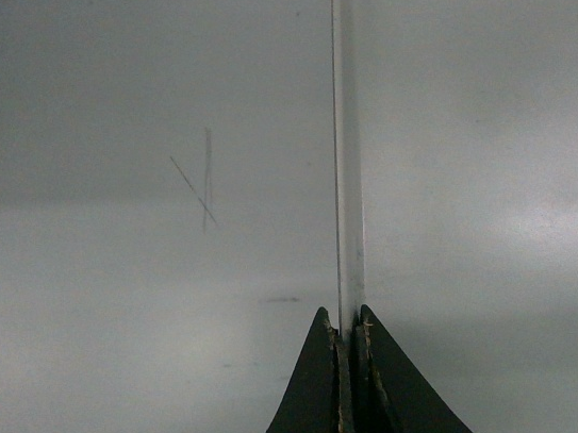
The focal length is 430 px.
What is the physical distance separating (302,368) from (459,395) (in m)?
0.053

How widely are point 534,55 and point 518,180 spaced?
0.042m

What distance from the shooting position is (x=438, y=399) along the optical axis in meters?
0.069

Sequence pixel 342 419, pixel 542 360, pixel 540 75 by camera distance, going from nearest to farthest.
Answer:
pixel 342 419, pixel 542 360, pixel 540 75

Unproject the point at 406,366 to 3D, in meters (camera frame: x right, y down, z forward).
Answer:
(0.021, 0.027, 0.076)

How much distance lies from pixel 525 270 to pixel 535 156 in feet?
0.109

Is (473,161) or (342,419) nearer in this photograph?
(342,419)

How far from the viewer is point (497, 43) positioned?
130mm

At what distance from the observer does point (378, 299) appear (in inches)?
4.29

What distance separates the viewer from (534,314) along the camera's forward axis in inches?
4.35

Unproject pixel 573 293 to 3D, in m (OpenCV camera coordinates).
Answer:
(0.077, 0.021, 0.113)

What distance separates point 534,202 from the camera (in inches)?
4.62

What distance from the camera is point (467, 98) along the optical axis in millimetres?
124

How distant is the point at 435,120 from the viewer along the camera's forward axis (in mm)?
122

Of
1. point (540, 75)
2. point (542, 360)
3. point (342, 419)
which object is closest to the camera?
point (342, 419)

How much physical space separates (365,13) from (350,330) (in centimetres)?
9.3

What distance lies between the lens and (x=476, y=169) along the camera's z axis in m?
0.118

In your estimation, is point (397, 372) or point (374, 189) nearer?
point (397, 372)

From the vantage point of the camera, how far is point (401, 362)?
0.253ft

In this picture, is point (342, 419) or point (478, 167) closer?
point (342, 419)

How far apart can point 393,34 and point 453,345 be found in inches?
3.57

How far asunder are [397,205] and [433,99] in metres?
0.035

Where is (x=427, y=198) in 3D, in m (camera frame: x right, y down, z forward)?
(0.038, -0.005, 0.115)
